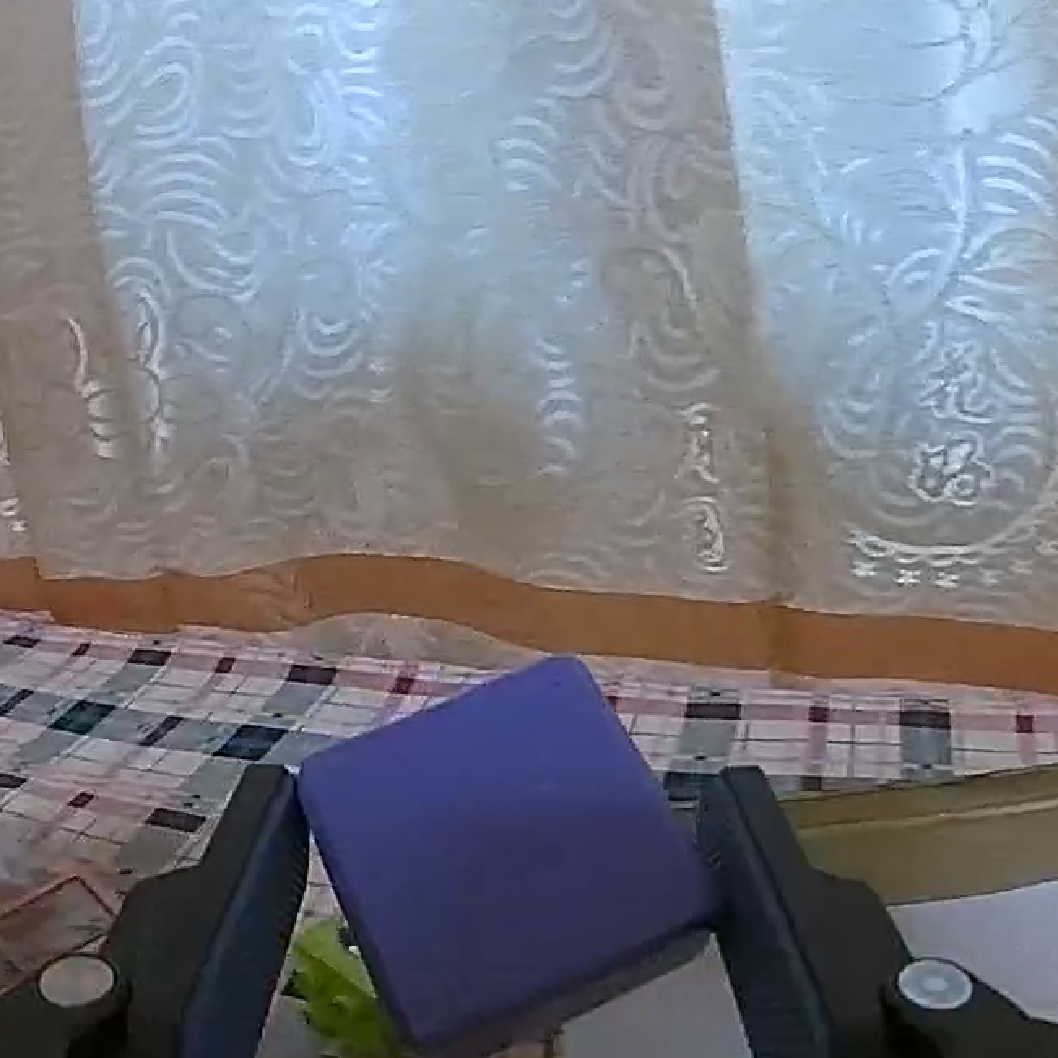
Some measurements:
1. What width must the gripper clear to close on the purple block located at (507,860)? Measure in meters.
0.037 m.
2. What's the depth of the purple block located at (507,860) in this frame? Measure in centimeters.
10.4 cm.
